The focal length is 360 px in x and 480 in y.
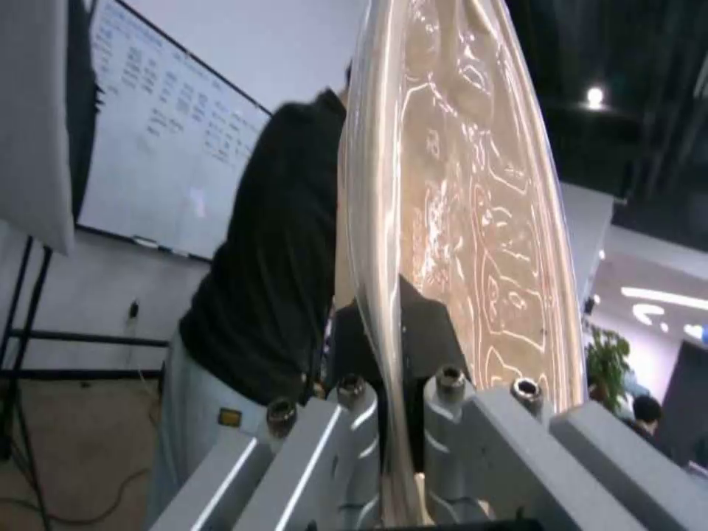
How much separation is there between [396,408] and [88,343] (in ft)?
8.487

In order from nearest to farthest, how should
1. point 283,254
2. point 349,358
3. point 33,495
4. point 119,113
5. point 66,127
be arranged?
point 349,358, point 283,254, point 66,127, point 33,495, point 119,113

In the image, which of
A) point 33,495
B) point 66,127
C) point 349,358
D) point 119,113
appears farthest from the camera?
point 119,113

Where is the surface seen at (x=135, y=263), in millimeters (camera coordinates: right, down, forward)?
(-1373, -28, 2233)

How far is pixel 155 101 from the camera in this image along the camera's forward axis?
203.6cm

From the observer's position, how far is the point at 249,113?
2.503 metres

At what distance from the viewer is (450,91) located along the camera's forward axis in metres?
0.179

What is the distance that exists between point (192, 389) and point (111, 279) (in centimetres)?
170.3

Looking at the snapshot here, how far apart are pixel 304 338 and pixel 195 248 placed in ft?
5.987

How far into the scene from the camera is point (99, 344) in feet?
7.096

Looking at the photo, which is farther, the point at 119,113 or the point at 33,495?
the point at 119,113

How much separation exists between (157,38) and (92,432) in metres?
1.627

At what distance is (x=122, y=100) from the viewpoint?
1.914 meters

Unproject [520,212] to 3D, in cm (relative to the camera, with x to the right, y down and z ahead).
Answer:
(8.5, -2.2, 18.1)

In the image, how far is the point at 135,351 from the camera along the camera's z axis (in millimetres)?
2336

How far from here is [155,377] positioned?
249.0 cm

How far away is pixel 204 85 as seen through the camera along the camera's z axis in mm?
2225

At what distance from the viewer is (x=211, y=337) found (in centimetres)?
84.1

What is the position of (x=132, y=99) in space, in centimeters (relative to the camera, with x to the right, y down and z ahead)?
(-121.7, -70.0, 194.8)

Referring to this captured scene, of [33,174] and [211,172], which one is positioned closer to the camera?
[33,174]

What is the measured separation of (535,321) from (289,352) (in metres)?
0.736

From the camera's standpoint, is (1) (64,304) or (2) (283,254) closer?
(2) (283,254)

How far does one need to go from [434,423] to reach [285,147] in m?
0.818
